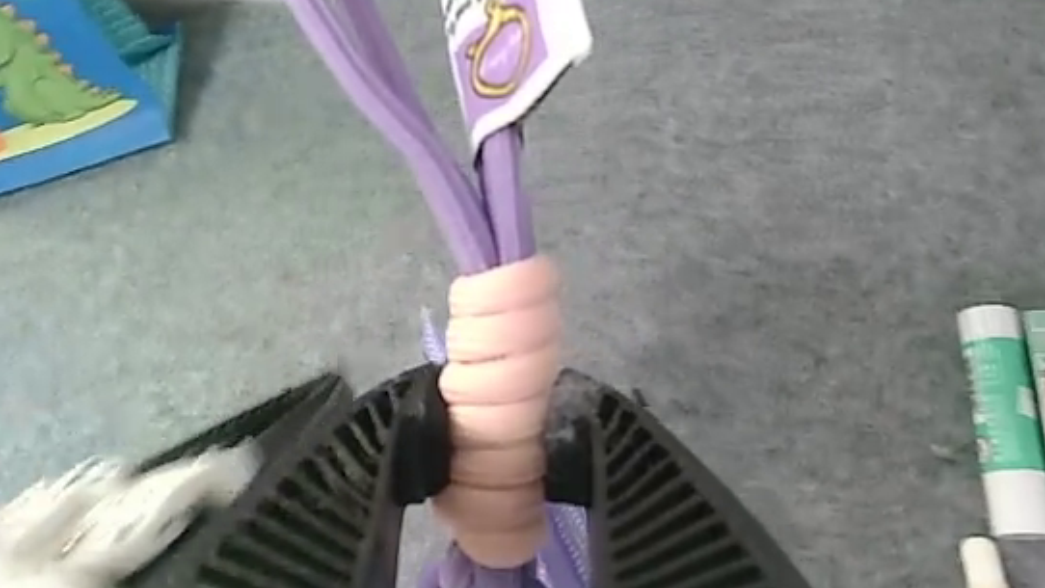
how long is the green-and-white glue stick actually, not in the image
Report lengths in mm. -> Best guess, 79mm.
what depth is the green-and-white glue stick at
Report lengths in mm. -> Roughly 298mm from the viewpoint.
